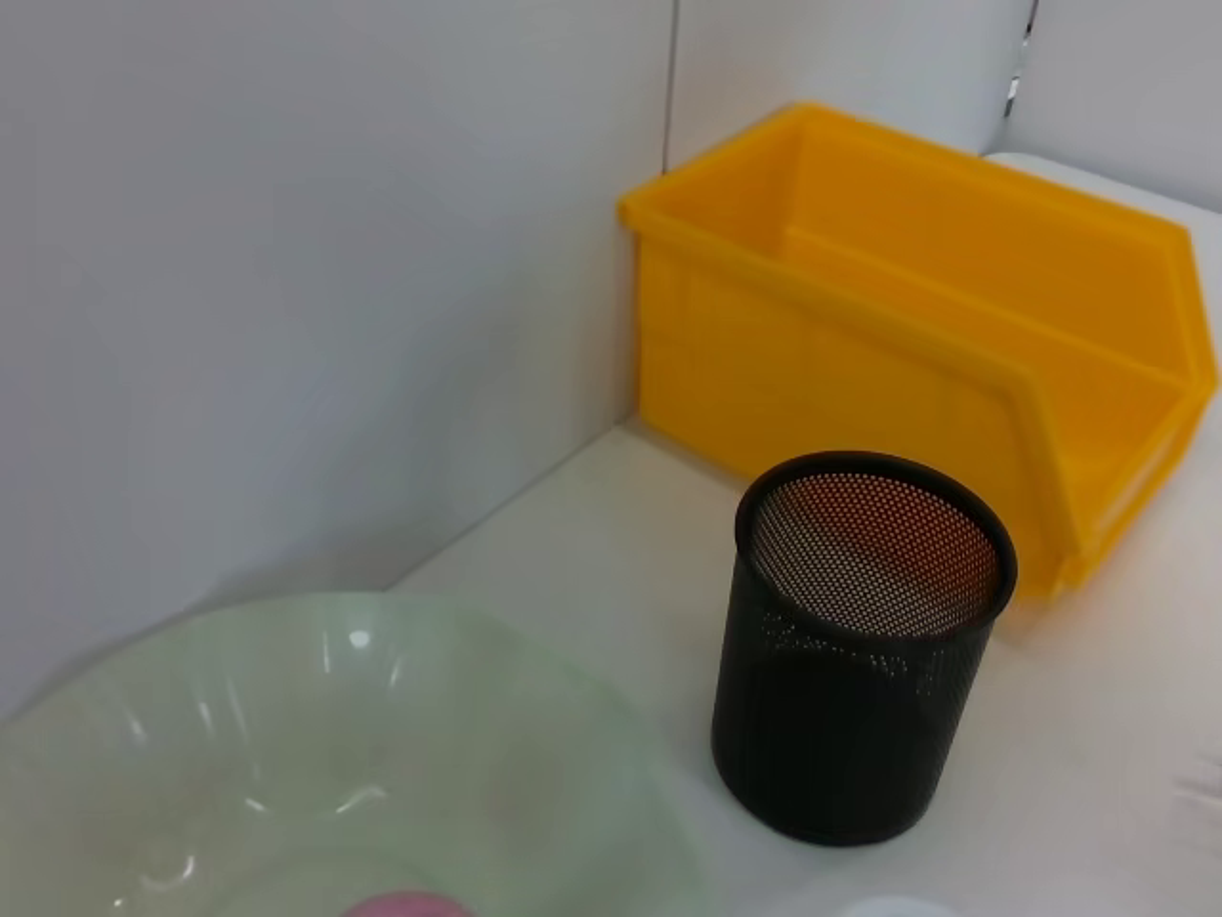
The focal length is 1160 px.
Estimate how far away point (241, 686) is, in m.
0.375
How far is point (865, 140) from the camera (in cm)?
53.8
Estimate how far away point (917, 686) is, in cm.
33.7
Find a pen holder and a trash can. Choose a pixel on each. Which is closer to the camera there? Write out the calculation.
Pen holder: at (863, 640), depth ≈ 32.1 cm
Trash can: at (841, 325), depth ≈ 43.6 cm
Depths: 32.1 < 43.6
Closer: pen holder
